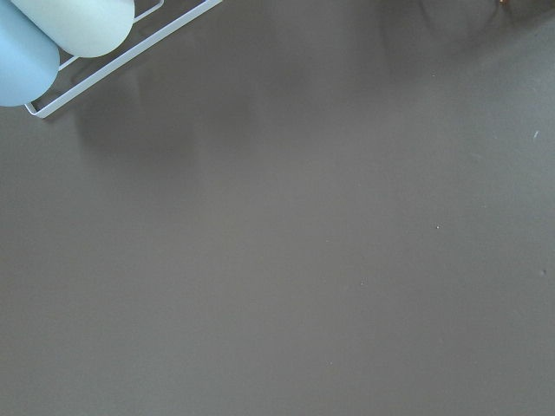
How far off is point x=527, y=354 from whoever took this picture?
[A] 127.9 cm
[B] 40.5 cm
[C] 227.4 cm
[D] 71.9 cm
B
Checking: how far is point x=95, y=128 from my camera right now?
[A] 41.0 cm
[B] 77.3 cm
A
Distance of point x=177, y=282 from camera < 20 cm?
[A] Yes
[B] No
B
